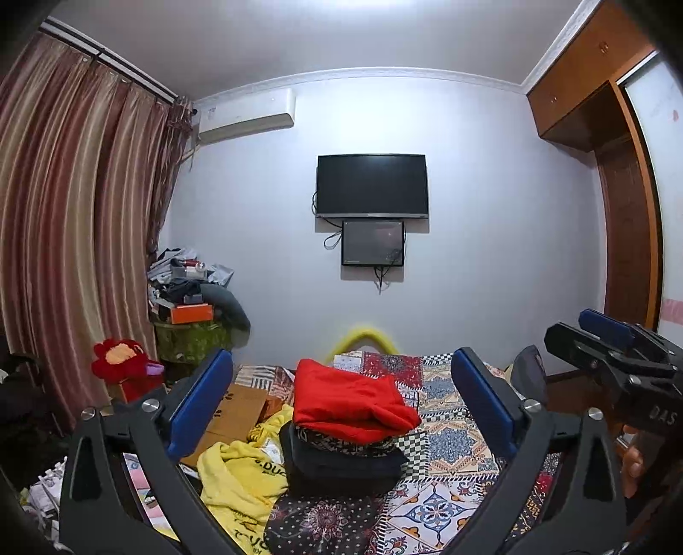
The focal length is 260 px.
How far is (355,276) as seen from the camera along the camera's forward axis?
1.734 metres

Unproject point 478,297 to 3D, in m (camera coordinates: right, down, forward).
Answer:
(0.937, 0.156, 1.624)

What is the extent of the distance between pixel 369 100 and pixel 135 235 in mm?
1954

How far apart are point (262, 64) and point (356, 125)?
925 millimetres

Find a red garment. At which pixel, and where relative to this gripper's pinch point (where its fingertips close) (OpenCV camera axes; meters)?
(354, 399), offset (0.022, 0.189, 0.304)

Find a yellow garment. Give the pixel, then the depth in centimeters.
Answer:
[239, 482], 39.3 centimeters

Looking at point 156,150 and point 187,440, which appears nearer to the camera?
point 187,440

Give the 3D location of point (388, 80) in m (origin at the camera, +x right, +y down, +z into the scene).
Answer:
(0.362, -1.507, 1.609)

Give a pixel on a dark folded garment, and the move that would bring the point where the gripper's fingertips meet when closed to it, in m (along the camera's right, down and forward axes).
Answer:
(341,462), offset (0.000, 0.327, 0.281)

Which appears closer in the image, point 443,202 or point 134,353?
point 134,353

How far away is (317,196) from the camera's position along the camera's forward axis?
1660 millimetres

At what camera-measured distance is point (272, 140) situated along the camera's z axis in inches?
69.02

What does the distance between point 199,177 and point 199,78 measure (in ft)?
2.908

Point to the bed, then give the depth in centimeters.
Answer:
(448, 448), 50.8 centimeters

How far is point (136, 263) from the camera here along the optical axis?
4.554 ft

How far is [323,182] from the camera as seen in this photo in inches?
64.95

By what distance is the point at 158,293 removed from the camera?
5.034 ft

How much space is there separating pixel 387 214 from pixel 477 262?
70.0cm

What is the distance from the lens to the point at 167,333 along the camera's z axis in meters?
1.419

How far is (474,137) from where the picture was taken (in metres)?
1.558
